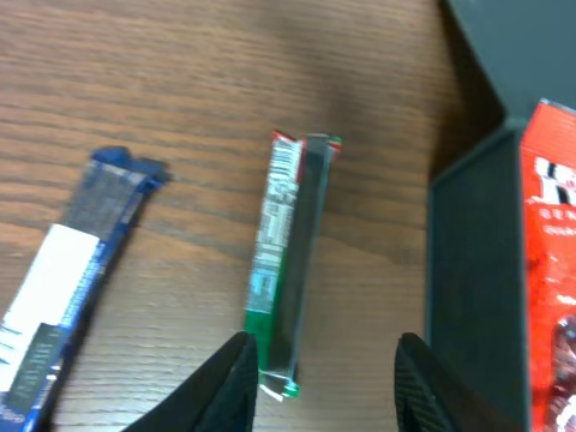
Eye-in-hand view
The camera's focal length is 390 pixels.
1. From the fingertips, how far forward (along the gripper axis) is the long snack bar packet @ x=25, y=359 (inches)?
1.9 in
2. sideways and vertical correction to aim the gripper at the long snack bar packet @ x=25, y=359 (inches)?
5.0 in left / 2.1 in down
